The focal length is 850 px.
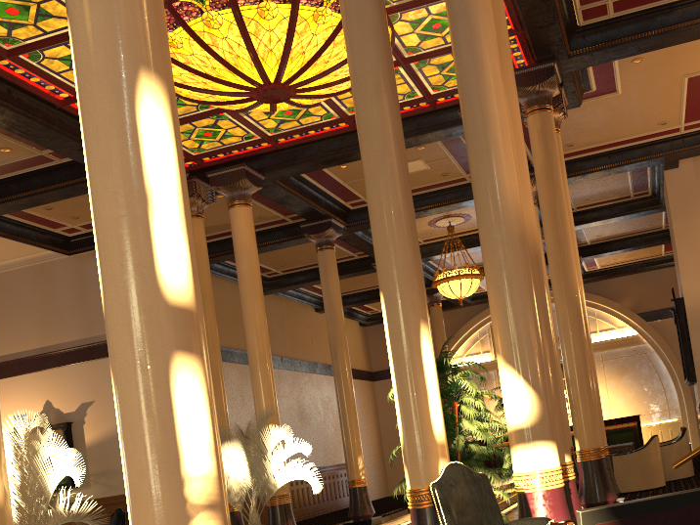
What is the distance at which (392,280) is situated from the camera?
647 cm

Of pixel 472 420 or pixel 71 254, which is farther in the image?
pixel 71 254

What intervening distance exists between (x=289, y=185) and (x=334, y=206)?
1.98m

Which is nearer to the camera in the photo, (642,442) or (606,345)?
(642,442)

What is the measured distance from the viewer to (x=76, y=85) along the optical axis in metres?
3.46

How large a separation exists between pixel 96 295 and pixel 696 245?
1166 centimetres

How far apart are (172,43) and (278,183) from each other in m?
4.83

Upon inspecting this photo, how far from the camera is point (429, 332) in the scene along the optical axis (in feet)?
21.1

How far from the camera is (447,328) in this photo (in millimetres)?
28820

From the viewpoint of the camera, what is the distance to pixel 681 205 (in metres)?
16.1

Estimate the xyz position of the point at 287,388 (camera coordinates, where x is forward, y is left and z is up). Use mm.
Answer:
(22746, 1618, -3344)

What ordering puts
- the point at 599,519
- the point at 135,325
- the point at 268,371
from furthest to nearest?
the point at 268,371 → the point at 135,325 → the point at 599,519

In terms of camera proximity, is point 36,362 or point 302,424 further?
point 302,424

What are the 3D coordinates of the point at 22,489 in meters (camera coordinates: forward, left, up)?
(8.15, 3.01, -2.13)

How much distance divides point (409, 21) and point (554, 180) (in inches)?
104

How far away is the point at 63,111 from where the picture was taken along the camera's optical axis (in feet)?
38.5

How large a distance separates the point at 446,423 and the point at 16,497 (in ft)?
13.7

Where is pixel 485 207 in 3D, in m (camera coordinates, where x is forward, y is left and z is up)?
(6.33, -0.99, 0.40)

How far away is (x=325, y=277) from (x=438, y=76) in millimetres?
5603

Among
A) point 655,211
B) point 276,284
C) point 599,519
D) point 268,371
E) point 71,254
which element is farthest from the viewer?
point 276,284

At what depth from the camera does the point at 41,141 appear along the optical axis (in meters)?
11.9

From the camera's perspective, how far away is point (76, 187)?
1363 centimetres

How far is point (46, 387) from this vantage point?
1757 centimetres
